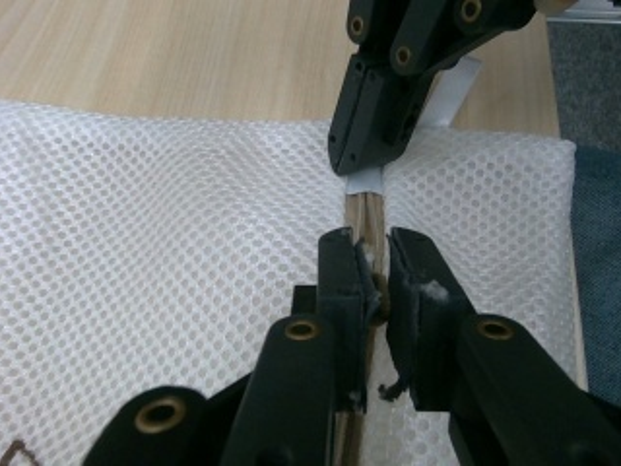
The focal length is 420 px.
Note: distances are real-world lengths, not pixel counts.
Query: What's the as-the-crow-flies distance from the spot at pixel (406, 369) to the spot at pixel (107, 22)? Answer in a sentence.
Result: The straight-line distance between the spot at pixel (406, 369) and the spot at pixel (107, 22) is 0.208 m.
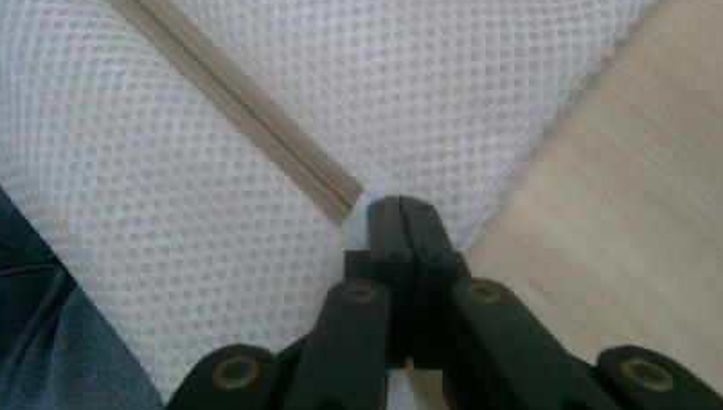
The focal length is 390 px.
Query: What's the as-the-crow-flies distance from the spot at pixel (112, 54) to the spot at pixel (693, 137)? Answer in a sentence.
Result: The straight-line distance between the spot at pixel (112, 54) and the spot at pixel (693, 137) is 0.162 m.
